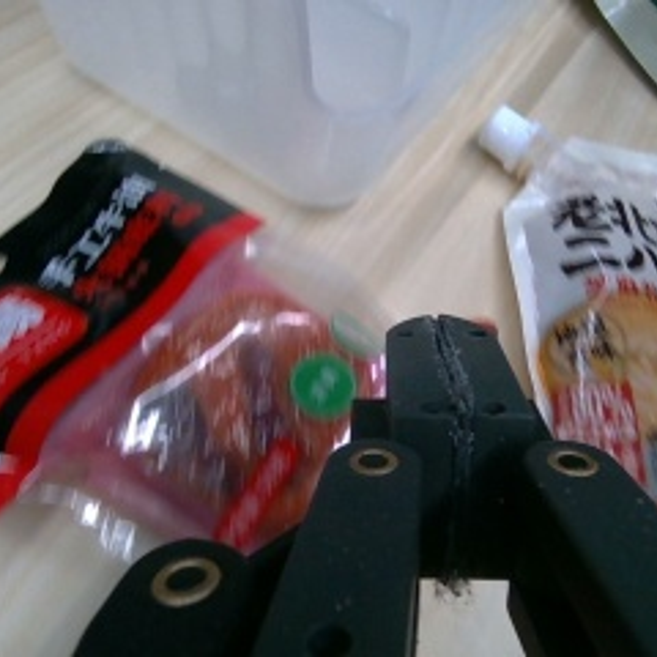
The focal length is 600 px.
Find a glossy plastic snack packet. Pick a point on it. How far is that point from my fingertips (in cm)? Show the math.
Where the fingertips would meet: pixel (434, 368), depth ≈ 11.4 cm
Glossy plastic snack packet: pixel (124, 373), depth ≈ 14.7 cm
Forward = object depth − fingertip depth = 14.7 − 11.4 = 3.3 cm
Right of the fingertips ≈ -7.4 cm
Down from the fingertips ≈ 0.4 cm
Total distance = √(forward² + right² + down²) = √(3.3² + (-7.4)² + 0.4²) = 8.1 cm
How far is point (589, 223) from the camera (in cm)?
20.2
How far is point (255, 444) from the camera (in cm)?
14.4
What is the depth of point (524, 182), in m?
0.229
